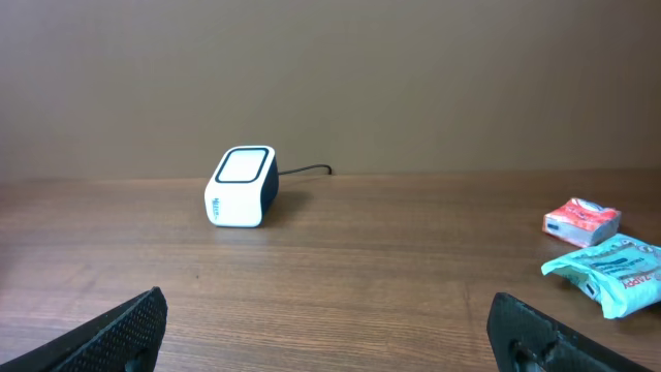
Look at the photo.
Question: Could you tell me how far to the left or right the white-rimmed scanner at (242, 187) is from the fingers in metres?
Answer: 0.125 to the left

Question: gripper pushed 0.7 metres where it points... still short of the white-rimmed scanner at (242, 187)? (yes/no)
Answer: No.

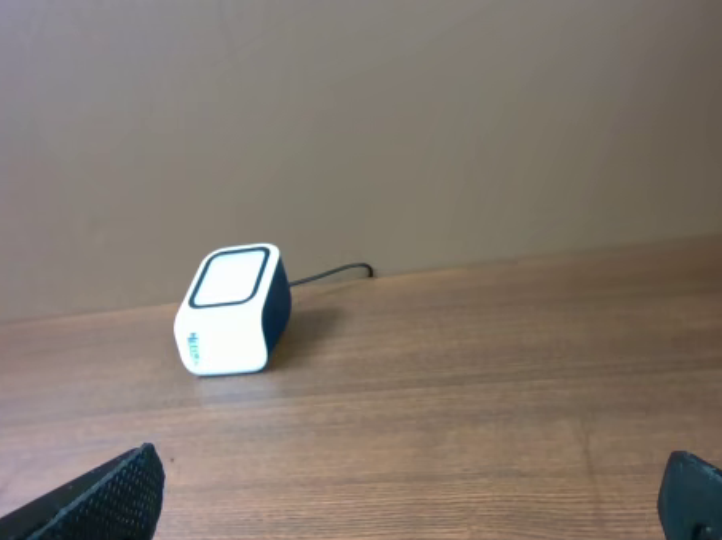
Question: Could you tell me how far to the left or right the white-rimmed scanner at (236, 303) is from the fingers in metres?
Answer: 0.167 to the left

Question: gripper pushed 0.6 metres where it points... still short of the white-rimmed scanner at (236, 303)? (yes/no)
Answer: No.

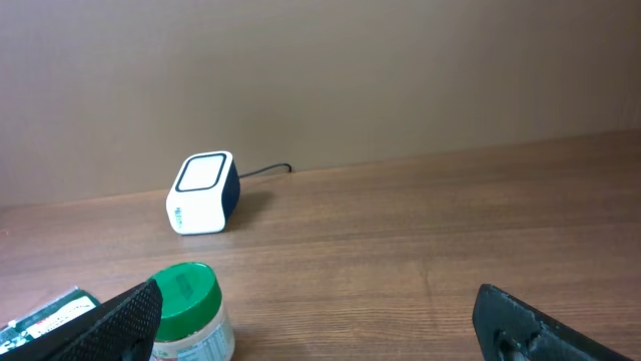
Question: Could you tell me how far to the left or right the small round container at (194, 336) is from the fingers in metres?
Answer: 0.092 to the left

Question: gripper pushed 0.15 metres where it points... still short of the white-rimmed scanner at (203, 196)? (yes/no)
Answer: Yes.

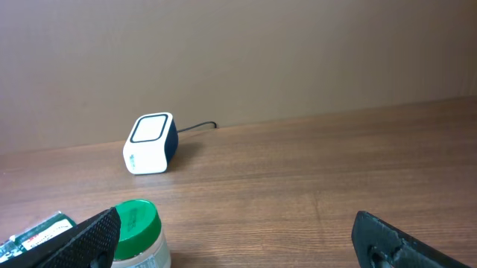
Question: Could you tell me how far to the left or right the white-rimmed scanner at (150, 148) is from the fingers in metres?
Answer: 0.171 to the left

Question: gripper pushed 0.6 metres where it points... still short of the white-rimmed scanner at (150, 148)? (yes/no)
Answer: No.

